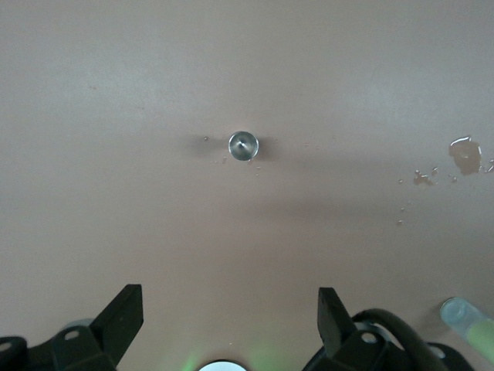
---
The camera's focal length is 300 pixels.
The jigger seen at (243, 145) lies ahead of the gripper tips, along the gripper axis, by 40.2 cm.
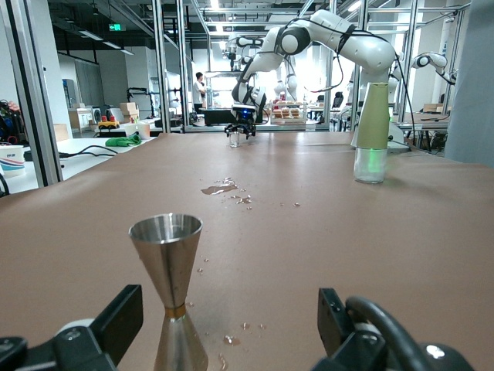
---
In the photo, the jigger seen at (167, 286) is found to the left of the gripper.
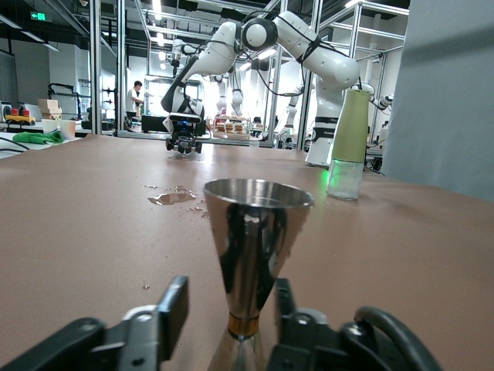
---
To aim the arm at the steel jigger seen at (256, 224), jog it 1.3 cm right and 5.0 cm up.
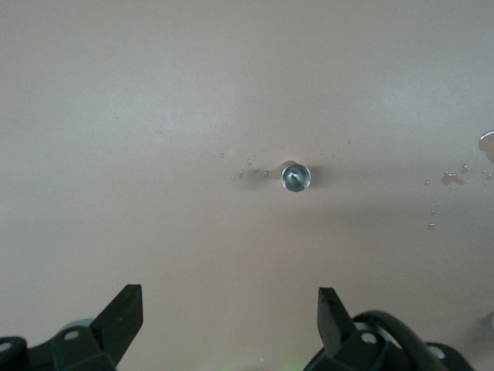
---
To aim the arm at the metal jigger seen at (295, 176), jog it 8.7 cm right and 5.2 cm up.
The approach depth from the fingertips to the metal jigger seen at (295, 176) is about 34.8 cm.
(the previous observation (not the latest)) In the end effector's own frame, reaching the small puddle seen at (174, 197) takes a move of 12.9 cm left, 1.2 cm up and 38.8 cm forward.
